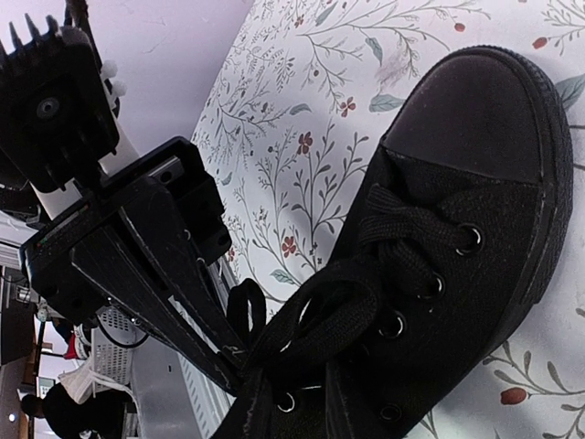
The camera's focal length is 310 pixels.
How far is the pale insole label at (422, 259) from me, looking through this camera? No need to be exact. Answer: No pale insole label in view, so I can't say.
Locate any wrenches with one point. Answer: I can't find the wrenches in this picture.
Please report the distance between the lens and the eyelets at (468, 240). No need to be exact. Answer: Estimated at 74 mm.
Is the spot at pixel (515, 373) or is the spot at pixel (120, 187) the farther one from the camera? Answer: The spot at pixel (120, 187) is more distant.
